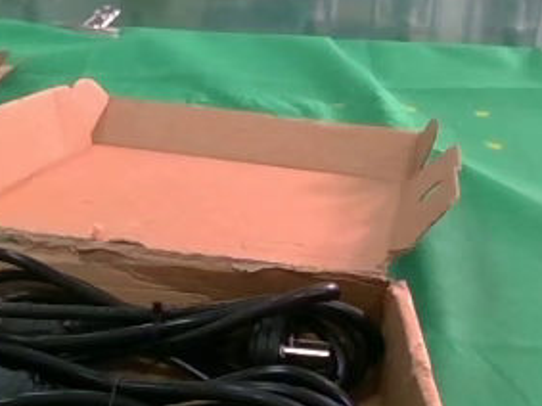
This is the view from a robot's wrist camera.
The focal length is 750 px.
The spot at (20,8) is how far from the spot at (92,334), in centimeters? That's roughly 285.2 cm.
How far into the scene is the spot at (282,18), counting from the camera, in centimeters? Its depth is about 277.7 cm.
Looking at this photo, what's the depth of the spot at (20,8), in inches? The depth is 114.1 in.
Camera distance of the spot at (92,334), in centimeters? I'd estimate 31.7 cm.
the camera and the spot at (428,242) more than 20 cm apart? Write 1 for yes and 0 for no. 1
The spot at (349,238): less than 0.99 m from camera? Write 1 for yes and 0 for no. 1
